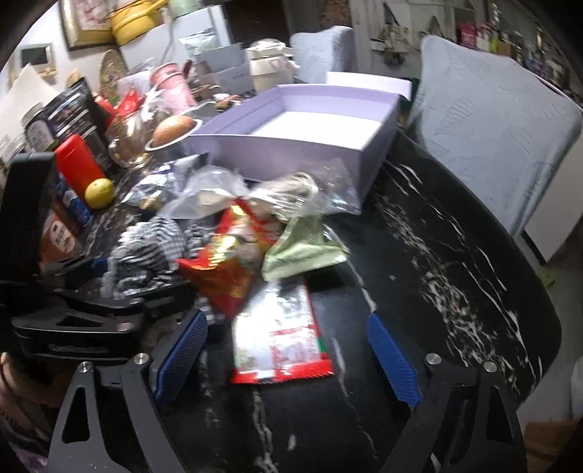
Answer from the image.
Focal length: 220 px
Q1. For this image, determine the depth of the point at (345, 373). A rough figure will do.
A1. 12 centimetres.

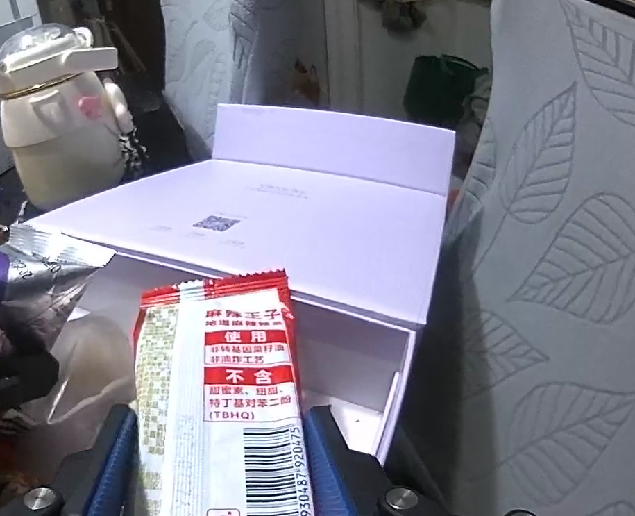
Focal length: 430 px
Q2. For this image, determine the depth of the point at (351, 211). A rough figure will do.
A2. 27 centimetres.

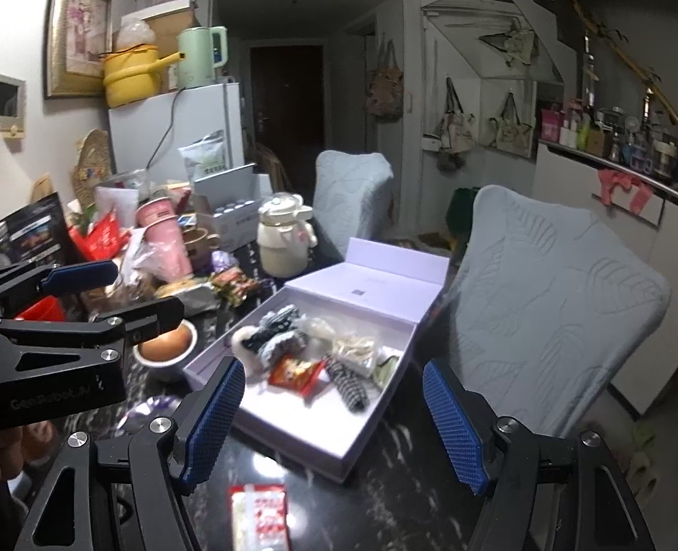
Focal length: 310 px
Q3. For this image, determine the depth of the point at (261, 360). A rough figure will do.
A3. 38 centimetres.

